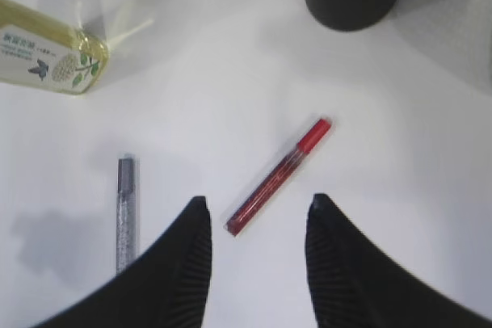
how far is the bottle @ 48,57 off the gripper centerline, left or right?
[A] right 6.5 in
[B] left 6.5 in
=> [B] left 6.5 in
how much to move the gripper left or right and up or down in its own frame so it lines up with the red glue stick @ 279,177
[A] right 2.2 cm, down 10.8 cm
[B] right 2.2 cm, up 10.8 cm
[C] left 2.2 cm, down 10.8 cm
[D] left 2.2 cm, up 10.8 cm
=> [A] right 2.2 cm, down 10.8 cm
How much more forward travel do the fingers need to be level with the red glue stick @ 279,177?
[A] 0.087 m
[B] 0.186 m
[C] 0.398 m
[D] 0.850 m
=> [B] 0.186 m
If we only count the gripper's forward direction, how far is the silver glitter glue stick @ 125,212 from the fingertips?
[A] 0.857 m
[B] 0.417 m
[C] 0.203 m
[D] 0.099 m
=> [C] 0.203 m
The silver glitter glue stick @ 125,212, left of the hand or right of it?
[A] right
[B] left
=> [B] left
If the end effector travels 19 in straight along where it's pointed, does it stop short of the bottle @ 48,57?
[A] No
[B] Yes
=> [A] No
